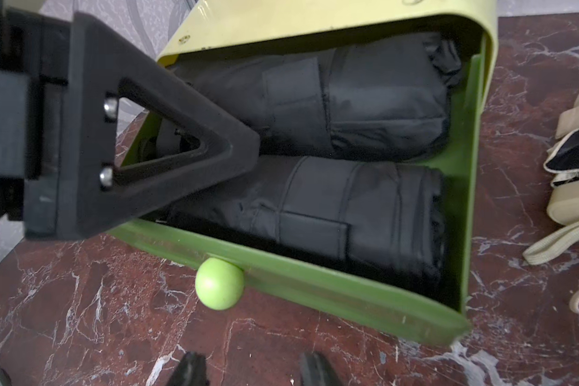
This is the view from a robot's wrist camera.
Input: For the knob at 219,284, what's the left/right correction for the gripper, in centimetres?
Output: Left 1.6 centimetres.
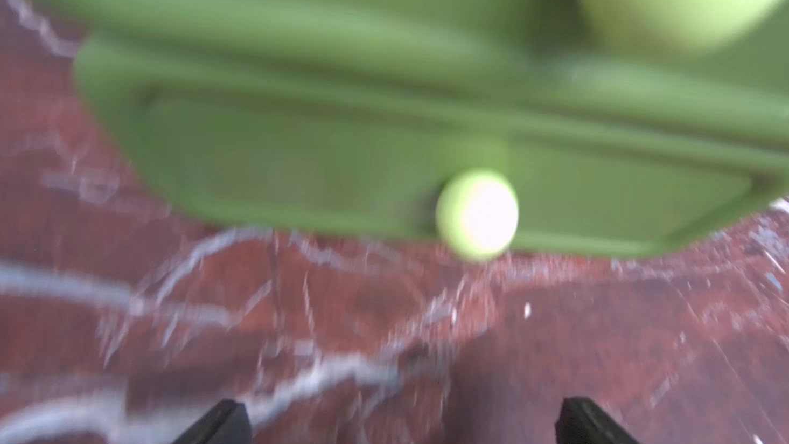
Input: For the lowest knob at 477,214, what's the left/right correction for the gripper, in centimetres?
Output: Right 1.9 centimetres.
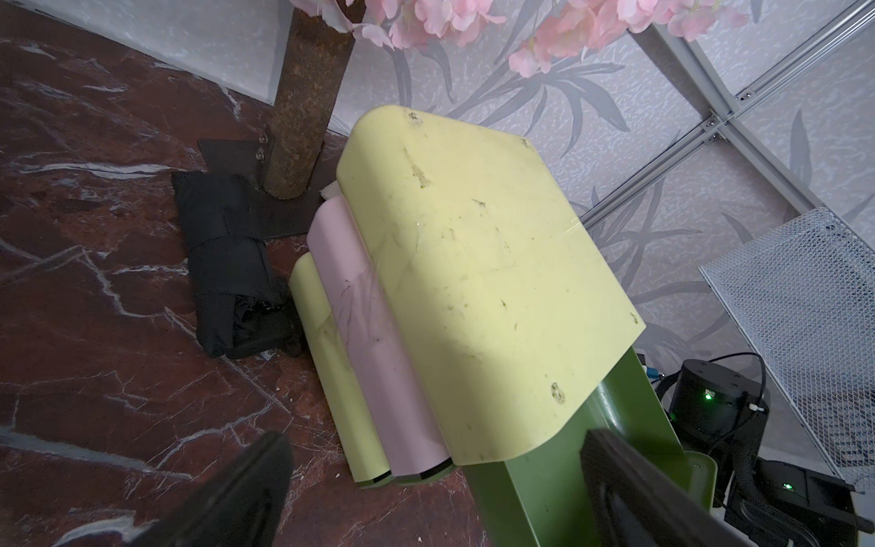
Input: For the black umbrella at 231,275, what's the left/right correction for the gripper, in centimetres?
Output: Left 17.6 centimetres.
